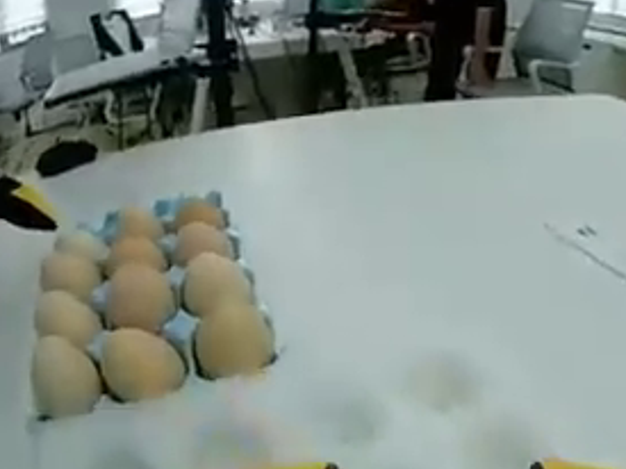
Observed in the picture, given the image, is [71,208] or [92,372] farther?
[71,208]

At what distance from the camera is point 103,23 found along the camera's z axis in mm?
2151

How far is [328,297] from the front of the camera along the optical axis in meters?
0.33

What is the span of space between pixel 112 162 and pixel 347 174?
0.35m

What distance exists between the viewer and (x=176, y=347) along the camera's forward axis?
0.24 m

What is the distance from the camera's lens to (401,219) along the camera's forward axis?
0.43m

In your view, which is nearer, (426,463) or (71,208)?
(426,463)

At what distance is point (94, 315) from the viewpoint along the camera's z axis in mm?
264

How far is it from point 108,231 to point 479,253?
30.0 centimetres

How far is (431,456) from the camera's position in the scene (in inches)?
7.07

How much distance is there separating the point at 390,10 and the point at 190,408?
2.23 m

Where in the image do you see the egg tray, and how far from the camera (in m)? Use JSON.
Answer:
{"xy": [201, 328], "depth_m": 0.245}

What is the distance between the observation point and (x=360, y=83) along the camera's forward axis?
7.736 ft

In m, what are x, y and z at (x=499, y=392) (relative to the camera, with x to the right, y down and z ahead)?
(0.086, 0.077, 0.208)

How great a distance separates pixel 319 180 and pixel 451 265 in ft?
0.69

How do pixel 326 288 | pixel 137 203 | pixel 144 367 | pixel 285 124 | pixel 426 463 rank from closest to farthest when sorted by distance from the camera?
pixel 426 463
pixel 144 367
pixel 326 288
pixel 137 203
pixel 285 124

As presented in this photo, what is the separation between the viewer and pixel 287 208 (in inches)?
18.28

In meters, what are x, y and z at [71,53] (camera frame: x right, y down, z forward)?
(-2.164, -1.503, 3.572)
